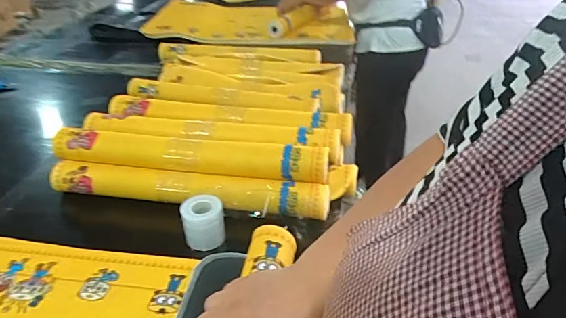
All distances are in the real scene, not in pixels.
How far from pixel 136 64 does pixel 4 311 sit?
1.005 metres

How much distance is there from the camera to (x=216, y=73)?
1148 millimetres

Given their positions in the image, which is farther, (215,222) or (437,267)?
(215,222)

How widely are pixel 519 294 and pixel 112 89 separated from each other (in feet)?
4.453

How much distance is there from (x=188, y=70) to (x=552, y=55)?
41.18 inches

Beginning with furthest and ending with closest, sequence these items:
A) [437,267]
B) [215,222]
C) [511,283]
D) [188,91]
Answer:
1. [188,91]
2. [215,222]
3. [437,267]
4. [511,283]

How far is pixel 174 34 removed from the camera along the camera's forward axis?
1.614m

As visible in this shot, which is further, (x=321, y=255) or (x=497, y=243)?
(x=321, y=255)

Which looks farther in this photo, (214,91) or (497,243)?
(214,91)

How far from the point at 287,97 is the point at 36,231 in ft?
1.963

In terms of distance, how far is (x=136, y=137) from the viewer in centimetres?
76.8

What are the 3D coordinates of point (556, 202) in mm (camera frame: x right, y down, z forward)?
(113, 18, 169)

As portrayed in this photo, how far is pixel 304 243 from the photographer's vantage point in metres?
0.689

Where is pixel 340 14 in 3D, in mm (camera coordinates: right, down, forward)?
(267, -667, 1879)

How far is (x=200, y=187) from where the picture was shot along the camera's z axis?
2.372 feet

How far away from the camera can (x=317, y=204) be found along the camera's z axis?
681mm

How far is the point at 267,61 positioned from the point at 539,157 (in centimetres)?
107.8

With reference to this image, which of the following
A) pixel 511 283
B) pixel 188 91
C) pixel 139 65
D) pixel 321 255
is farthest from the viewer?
pixel 139 65

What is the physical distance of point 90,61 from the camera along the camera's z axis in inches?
56.53

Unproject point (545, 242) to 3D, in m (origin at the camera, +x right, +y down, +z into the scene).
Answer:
(0.105, 0.034, 0.163)

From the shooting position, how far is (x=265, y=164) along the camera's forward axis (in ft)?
2.348

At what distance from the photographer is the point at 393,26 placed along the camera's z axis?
1.557m

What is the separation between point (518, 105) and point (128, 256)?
1.726 ft
